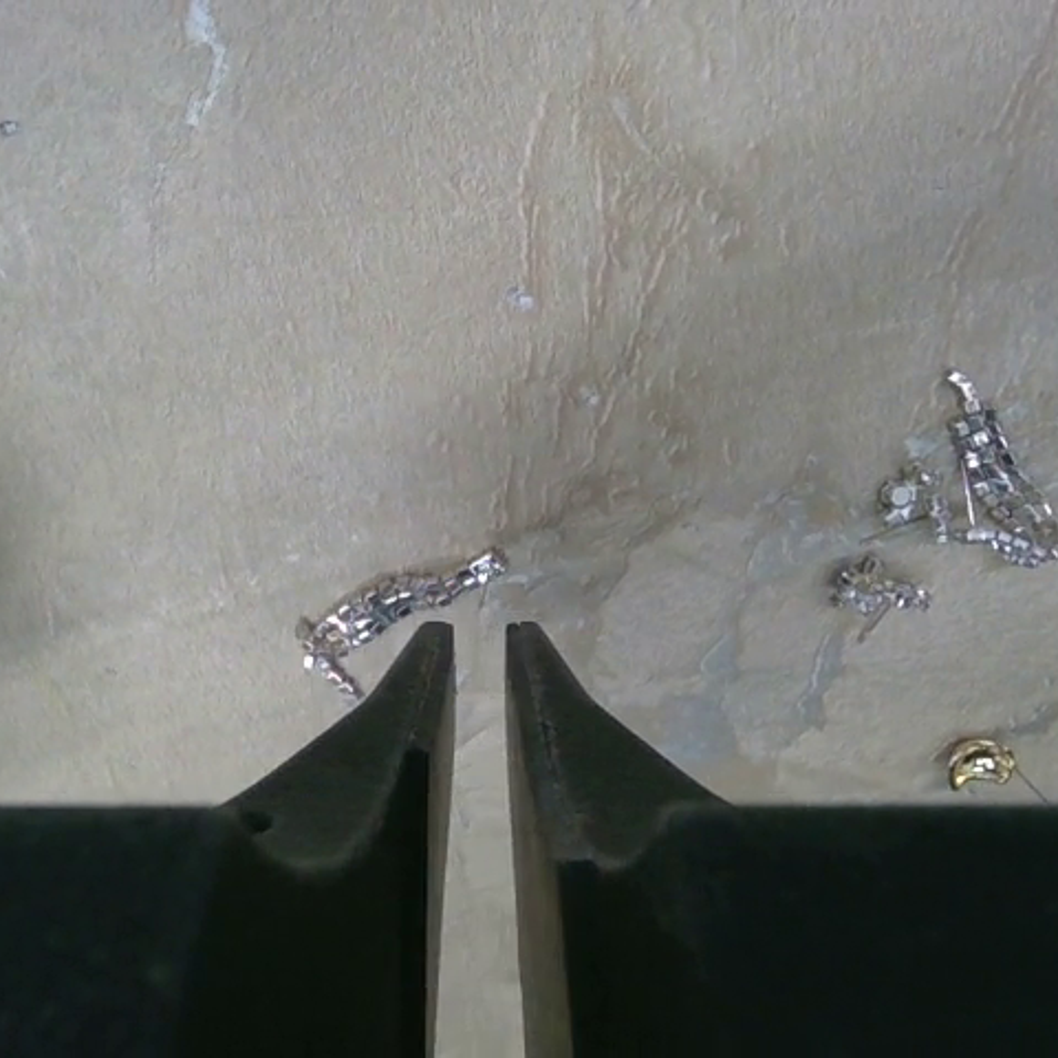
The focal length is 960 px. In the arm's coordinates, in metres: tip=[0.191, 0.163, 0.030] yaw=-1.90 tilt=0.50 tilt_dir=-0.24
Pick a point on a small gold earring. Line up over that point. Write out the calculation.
Small gold earring: pixel (977, 763)
Spot straight below the gripper: (487, 581)
Error right in the image ≈ 0.095 m
Error up in the image ≈ -0.039 m
Image right, in the arm's axes = (cos(yaw), sin(yaw)) = (cos(-1.90), sin(-1.90)) = (-0.323, -0.946)
Image up, in the arm's axes = (-sin(yaw), cos(yaw)) = (0.946, -0.323)
Move = error right × image right + error up × image up = 0.095 × (-0.323, -0.946) + (-0.039) × (0.946, -0.323) = (-0.068, -0.077) m
New position = tip + move = (0.191, 0.163) + (-0.068, -0.077) = (0.123, 0.086) m
Length of the move = √((-0.068)² + (-0.077)²) = 0.103 m
Lined up before the move (within 0.02 m)? 0.103 ≥ 0.02, so no
